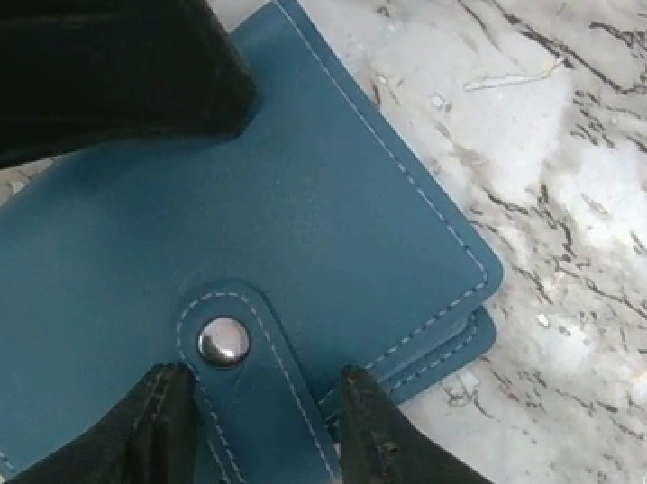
<question>which one is more distant pixel (110, 425) or pixel (366, 135)</question>
<answer>pixel (366, 135)</answer>
<question>What's the as-the-crow-flies distance from the holder at (318, 207) to pixel (47, 229)? [inches]</question>
<answer>2.1 in</answer>
<question>Camera distance of pixel (18, 69)? [inches]</question>
<answer>4.5 in</answer>
<question>what is distance of pixel (47, 229) to the camera
[inches]</question>
<answer>6.0 in</answer>
<question>Camera-to-holder at (318, 207) range? [inches]</question>
<answer>5.9 in</answer>
<question>Tell me how far it is between pixel (366, 135) and pixel (18, 69). [inches]</question>
<answer>2.5 in</answer>
<question>Depth reading at pixel (283, 376)? [inches]</question>
<answer>5.8 in</answer>
<question>camera to pixel (608, 240) distance pls
[inches]</question>
<answer>6.3 in</answer>
